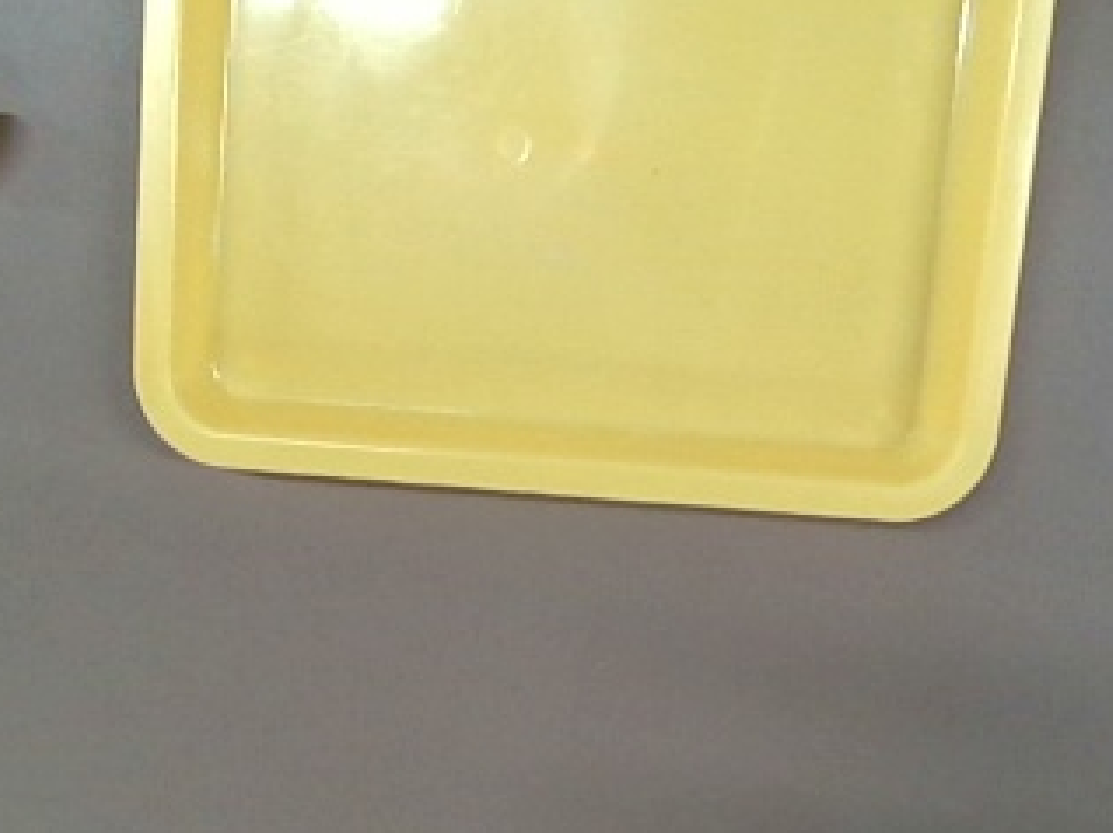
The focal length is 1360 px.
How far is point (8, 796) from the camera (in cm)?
58.1
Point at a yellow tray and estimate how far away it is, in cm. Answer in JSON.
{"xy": [593, 110], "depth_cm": 53.1}
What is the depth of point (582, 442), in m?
0.549
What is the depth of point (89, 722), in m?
0.575
